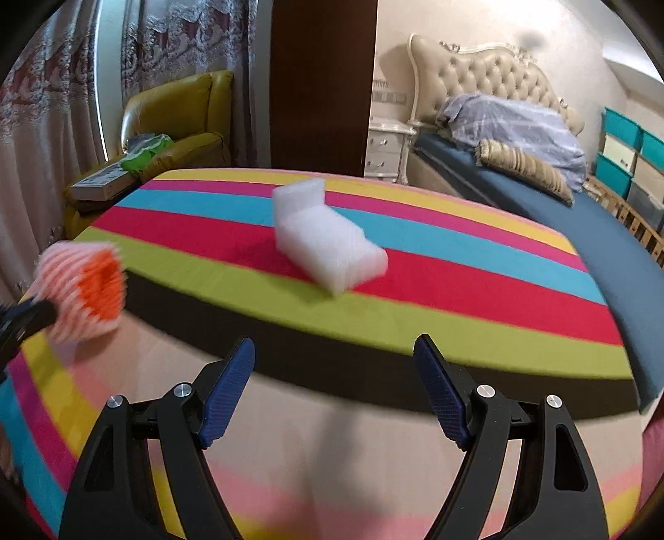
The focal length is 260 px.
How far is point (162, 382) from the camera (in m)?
0.13
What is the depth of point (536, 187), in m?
0.88
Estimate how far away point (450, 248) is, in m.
0.25
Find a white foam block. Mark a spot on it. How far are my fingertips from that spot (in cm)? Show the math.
Where the fingertips would meet: at (337, 345), depth: about 12.9 cm
White foam block: at (327, 244), depth: about 19.3 cm
Forward = object depth - fingertip depth = 19.3 - 12.9 = 6.4 cm
Right of the fingertips: about -0.7 cm
Down from the fingertips: about -6.0 cm
Total distance = sqrt(forward^2 + right^2 + down^2) = sqrt(6.4^2 + (-0.7)^2 + (-6.0)^2) = 8.8 cm
